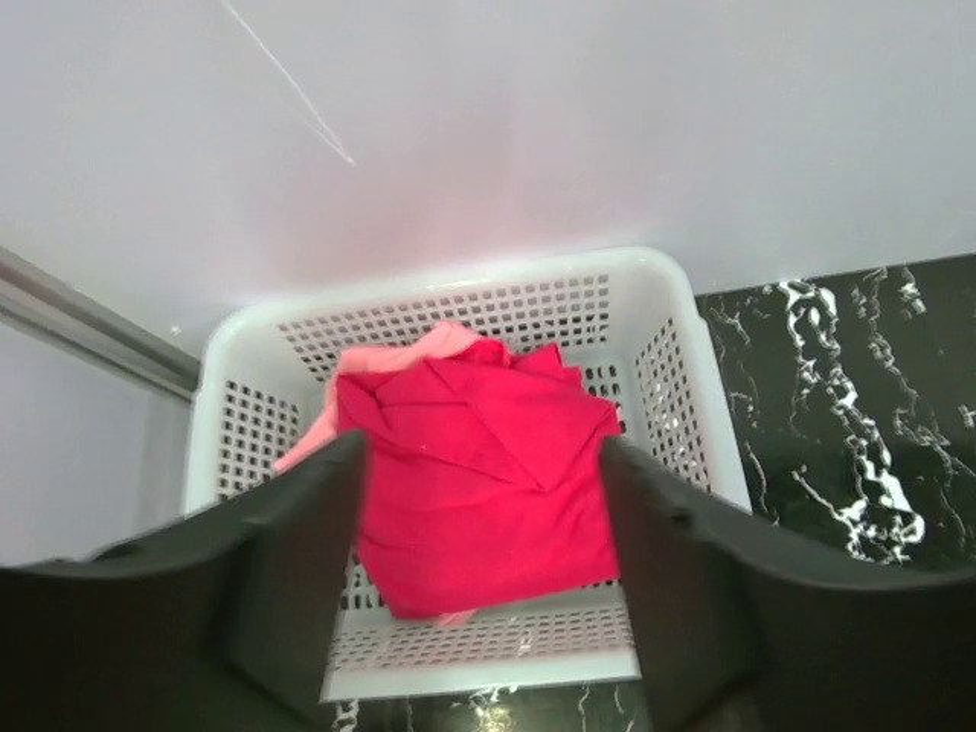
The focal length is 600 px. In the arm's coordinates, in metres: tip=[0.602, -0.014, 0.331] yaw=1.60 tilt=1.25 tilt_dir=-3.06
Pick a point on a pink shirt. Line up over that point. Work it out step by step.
Pink shirt: at (380, 366)
Where the gripper would land: (548, 551)
Offset right in the image ≈ -0.125 m
Offset up in the image ≈ 0.135 m
Image right, in the arm's axes = (cos(yaw), sin(yaw)) = (cos(1.60), sin(1.60)) = (-0.029, 1.000)
Image up, in the arm's axes = (-sin(yaw), cos(yaw)) = (-1.000, -0.029)
Move = offset right × image right + offset up × image up = -0.125 × (-0.029, 1.000) + 0.135 × (-1.000, -0.029) = (-0.131, -0.129) m
New position = tip + move = (0.602, -0.014) + (-0.131, -0.129) = (0.471, -0.143) m
Distance to move = √((-0.131)² + (-0.129)²) = 0.184 m
Lined up before the move (within 0.02 m)? 0.184 ≥ 0.02, so no
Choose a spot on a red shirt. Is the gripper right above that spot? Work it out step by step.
Red shirt: at (471, 528)
Where the gripper would land: (548, 551)
Offset right in the image ≈ -0.054 m
Offset up in the image ≈ 0.015 m
Image right, in the arm's axes = (cos(yaw), sin(yaw)) = (cos(1.60), sin(1.60)) = (-0.029, 1.000)
Image up, in the arm's axes = (-sin(yaw), cos(yaw)) = (-1.000, -0.029)
Move = offset right × image right + offset up × image up = -0.054 × (-0.029, 1.000) + 0.015 × (-1.000, -0.029) = (-0.013, -0.054) m
New position = tip + move = (0.602, -0.014) + (-0.013, -0.054) = (0.589, -0.068) m
Distance to move = √((-0.013)² + (-0.054)²) = 0.056 m
Lined up (within 0.02 m)? 0.056 ≥ 0.02, so no
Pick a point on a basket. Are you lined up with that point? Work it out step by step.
Basket: at (671, 366)
Where the gripper would land: (548, 551)
Offset right in the image ≈ 0.088 m
Offset up in the image ≈ 0.115 m
Image right, in the arm's axes = (cos(yaw), sin(yaw)) = (cos(1.60), sin(1.60)) = (-0.029, 1.000)
Image up, in the arm's axes = (-sin(yaw), cos(yaw)) = (-1.000, -0.029)
Move = offset right × image right + offset up × image up = 0.088 × (-0.029, 1.000) + 0.115 × (-1.000, -0.029) = (-0.118, 0.085) m
New position = tip + move = (0.602, -0.014) + (-0.118, 0.085) = (0.484, 0.071) m
Distance to move = √((-0.118)² + 0.085²) = 0.145 m
Lined up (within 0.02 m)? 0.145 ≥ 0.02, so no
